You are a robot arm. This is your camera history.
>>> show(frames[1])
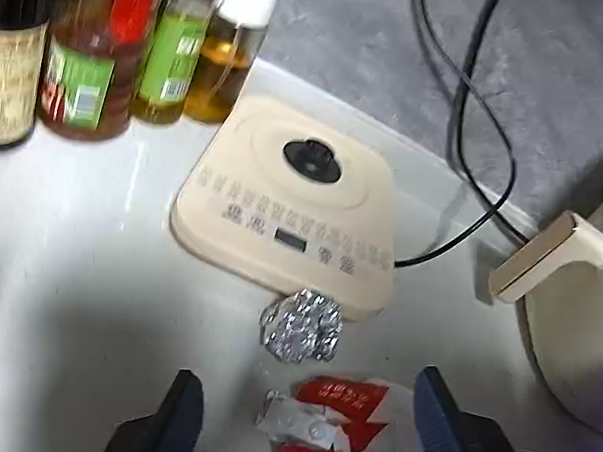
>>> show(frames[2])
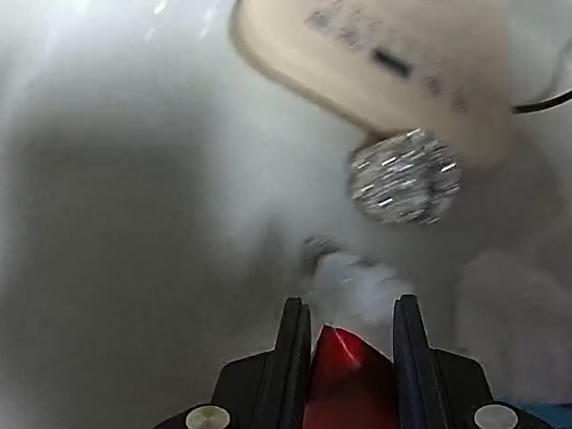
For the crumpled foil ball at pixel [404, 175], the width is 5.4 cm.
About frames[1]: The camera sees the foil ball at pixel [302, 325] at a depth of 28.4 cm.
